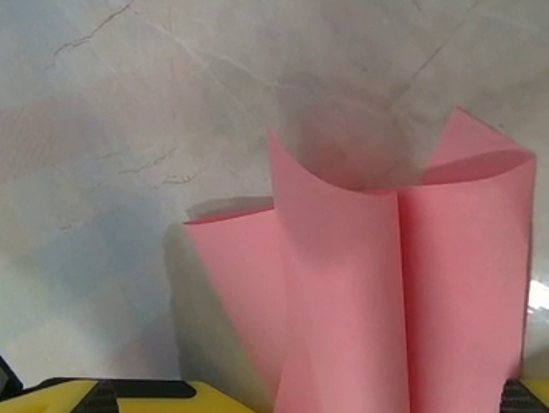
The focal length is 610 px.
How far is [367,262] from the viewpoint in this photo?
0.298 feet

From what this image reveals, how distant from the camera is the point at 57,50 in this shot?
0.144 m

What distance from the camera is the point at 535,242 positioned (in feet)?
0.254

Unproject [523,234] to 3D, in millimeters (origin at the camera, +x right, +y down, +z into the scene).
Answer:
(32, 4, 78)

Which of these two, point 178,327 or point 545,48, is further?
point 178,327

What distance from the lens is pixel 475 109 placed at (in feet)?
0.246

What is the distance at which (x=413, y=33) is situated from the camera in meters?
0.077

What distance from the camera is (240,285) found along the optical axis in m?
0.132

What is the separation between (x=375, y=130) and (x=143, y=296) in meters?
0.104

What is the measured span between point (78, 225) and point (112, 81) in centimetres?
6.2

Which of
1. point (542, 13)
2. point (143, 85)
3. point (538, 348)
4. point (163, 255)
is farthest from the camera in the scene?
point (163, 255)

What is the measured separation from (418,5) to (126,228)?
0.107 metres

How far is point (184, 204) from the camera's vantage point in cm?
13.4

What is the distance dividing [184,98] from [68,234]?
0.091 m

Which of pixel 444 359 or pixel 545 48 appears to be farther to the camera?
pixel 444 359

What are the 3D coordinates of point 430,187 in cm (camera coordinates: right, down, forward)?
(2.2, -0.3, 8.4)

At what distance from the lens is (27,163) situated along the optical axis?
0.618 ft

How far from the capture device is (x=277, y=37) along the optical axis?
93 mm

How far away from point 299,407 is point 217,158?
53 mm

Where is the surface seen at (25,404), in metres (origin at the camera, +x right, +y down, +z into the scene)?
(-0.033, 0.026, 0.084)

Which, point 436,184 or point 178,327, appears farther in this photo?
point 178,327

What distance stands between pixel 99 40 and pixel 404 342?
0.088 m

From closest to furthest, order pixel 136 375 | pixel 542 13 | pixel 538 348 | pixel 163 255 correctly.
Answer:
pixel 542 13, pixel 538 348, pixel 163 255, pixel 136 375
